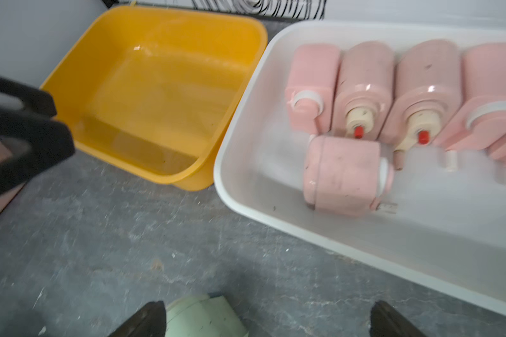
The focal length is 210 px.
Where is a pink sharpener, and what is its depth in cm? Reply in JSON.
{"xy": [348, 177], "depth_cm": 18.5}
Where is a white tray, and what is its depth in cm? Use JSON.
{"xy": [482, 240], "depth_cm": 21.4}
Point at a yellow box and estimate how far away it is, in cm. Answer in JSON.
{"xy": [146, 85], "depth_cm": 40.0}
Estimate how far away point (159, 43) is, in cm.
40.9
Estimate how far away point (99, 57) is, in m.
0.40
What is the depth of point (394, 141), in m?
0.25
